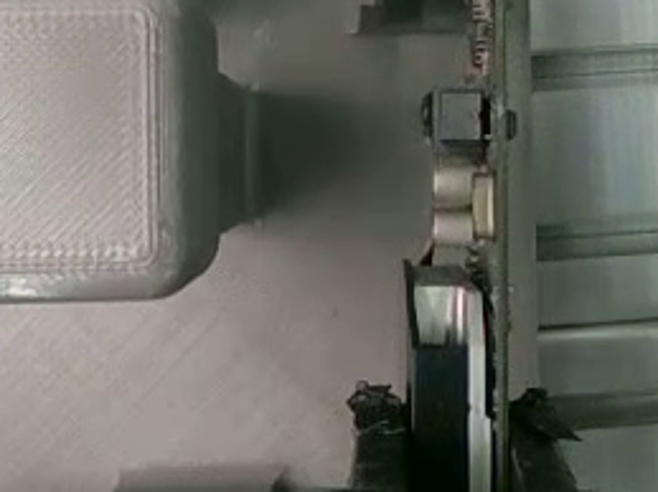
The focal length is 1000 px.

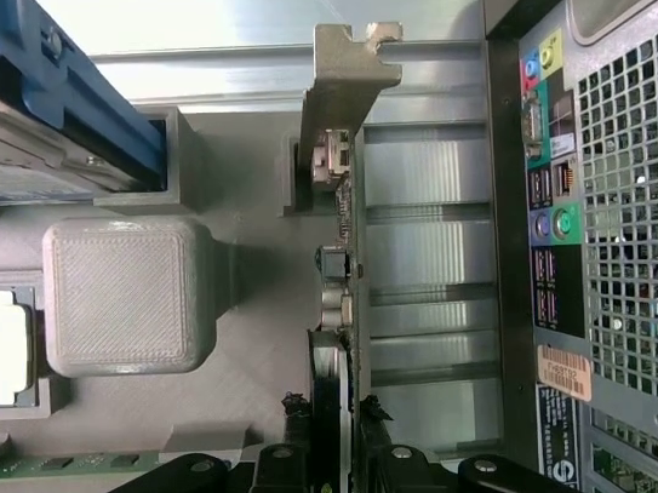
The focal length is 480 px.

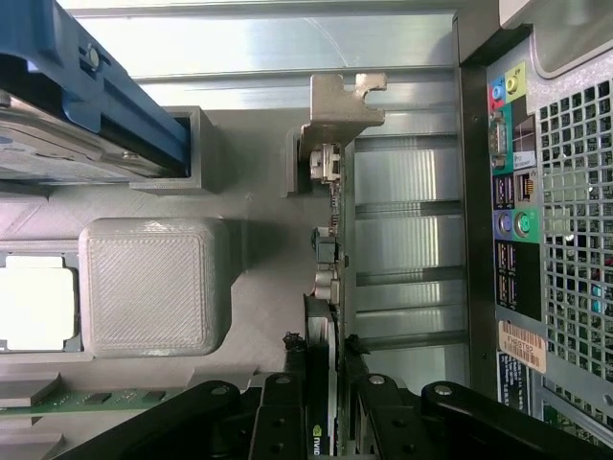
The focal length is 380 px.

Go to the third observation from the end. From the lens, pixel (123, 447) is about twenty-three centimetres away.
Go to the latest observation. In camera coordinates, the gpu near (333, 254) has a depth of fifteen centimetres.
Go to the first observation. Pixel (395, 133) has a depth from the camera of twenty-three centimetres.
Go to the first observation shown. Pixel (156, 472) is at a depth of twenty-three centimetres.
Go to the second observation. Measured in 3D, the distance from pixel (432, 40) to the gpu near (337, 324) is sixteen centimetres.
